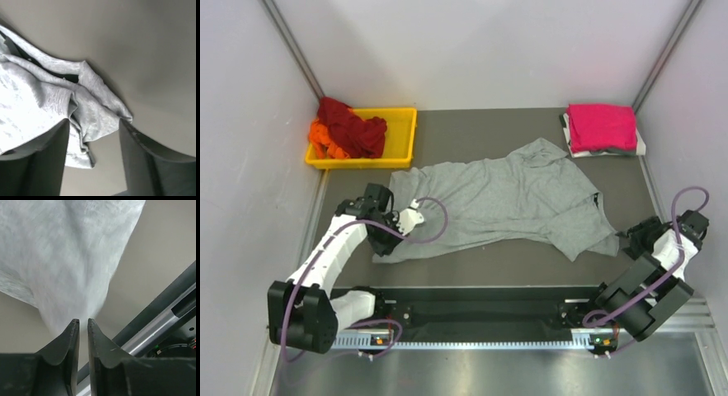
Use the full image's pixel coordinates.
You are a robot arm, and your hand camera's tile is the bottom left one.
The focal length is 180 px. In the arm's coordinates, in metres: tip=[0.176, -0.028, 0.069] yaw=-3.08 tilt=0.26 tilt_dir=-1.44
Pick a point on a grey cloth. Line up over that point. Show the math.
Grey cloth: pixel (46, 244)
Spot straight below the gripper: (84, 285)
Offset right in the picture ≈ -0.033 m
Offset up in the picture ≈ 0.050 m
Picture right, in the arm's axes = (cos(yaw), sin(yaw)) = (cos(-3.08), sin(-3.08)) = (-0.998, -0.062)
Picture up, in the arm's axes = (-sin(yaw), cos(yaw)) = (0.062, -0.998)
Move = offset right × picture right + offset up × picture up = -0.033 × (-0.998, -0.062) + 0.050 × (0.062, -0.998) = (0.036, -0.048) m
Goal = tip + move = (0.176, -0.028) + (0.036, -0.048) = (0.212, -0.076) m
Distance to move = √(0.036² + (-0.048)²) = 0.060 m
Lined up before the move (within 0.02 m)? 0.060 ≥ 0.02, so no
